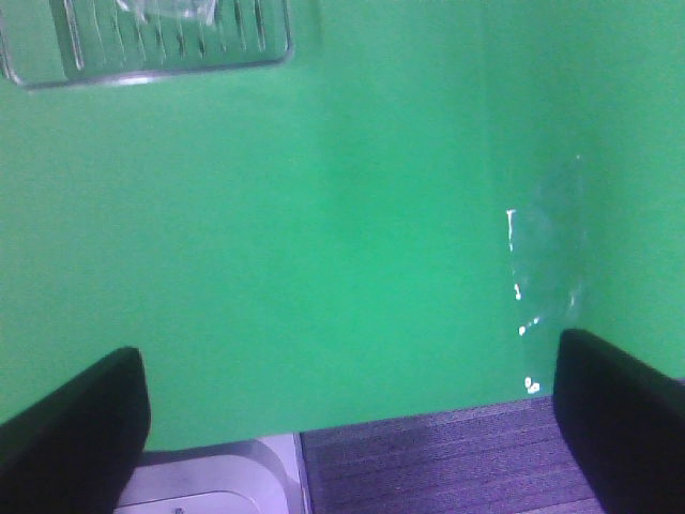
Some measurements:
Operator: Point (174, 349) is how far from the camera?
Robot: 33.0 cm
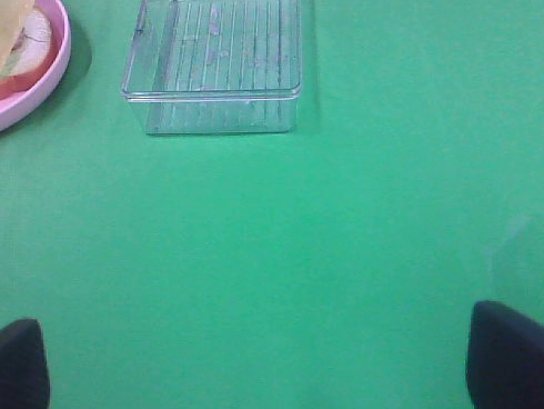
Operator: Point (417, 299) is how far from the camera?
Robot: 35.4 cm
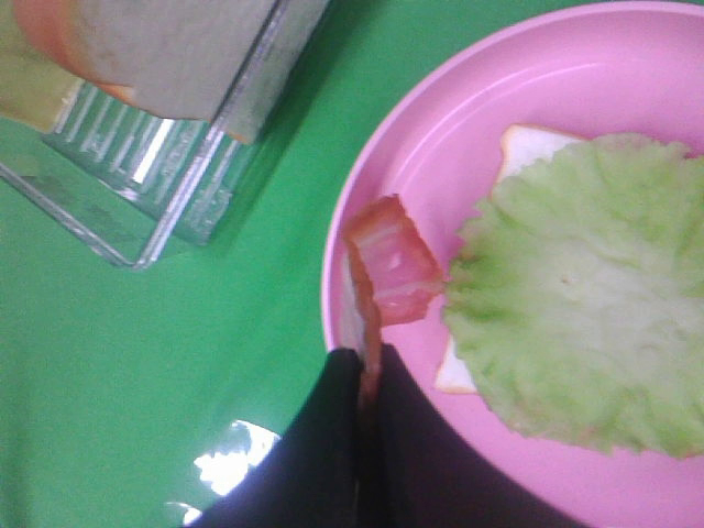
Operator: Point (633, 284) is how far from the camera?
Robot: 19.6 cm
